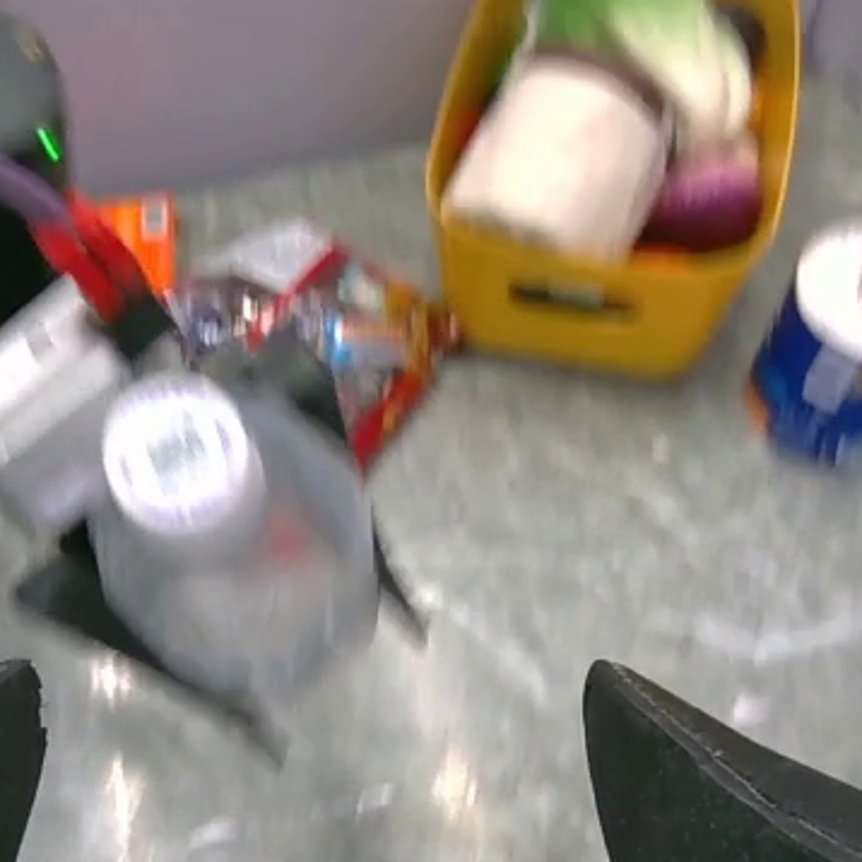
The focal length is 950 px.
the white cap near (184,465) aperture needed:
0.029 metres
